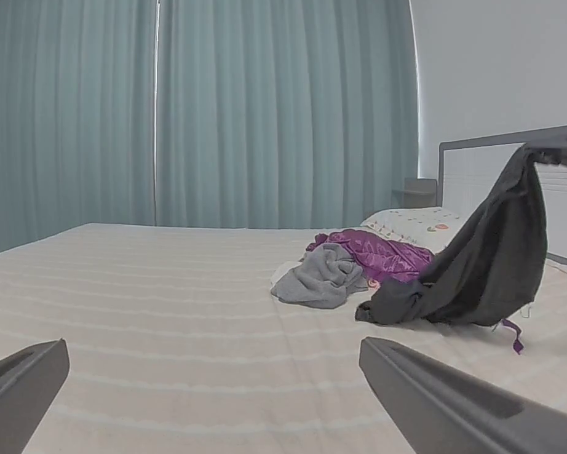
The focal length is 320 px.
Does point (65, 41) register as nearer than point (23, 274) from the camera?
No

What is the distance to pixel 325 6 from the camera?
5.866 feet

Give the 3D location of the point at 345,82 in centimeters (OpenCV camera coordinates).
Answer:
(41.7, -88.8, 189.5)

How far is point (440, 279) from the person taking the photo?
57.3cm

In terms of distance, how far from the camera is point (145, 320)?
1.912 feet

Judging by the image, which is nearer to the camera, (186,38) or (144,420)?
(144,420)

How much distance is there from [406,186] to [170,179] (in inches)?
59.27

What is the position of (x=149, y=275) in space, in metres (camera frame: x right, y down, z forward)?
(-0.369, 0.142, 0.840)

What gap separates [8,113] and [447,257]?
8.746 ft

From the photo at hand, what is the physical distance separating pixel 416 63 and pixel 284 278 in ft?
6.04

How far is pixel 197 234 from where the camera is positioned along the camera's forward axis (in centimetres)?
145.5

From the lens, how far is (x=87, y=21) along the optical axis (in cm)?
162.6

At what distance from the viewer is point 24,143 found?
1.73 metres

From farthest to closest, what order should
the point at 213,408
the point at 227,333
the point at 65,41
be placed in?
the point at 65,41
the point at 227,333
the point at 213,408

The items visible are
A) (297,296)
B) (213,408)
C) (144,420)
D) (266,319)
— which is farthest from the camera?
(297,296)

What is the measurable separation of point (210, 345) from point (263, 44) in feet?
6.04

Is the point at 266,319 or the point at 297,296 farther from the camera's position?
the point at 297,296

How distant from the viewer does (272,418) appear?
1.221ft

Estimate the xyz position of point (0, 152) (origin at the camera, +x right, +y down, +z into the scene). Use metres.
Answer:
(-2.055, -0.509, 1.710)

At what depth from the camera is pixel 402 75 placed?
75.76 inches

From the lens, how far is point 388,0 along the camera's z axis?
1.81m

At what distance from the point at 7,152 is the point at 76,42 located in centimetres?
96.8

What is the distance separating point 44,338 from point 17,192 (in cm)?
204.3
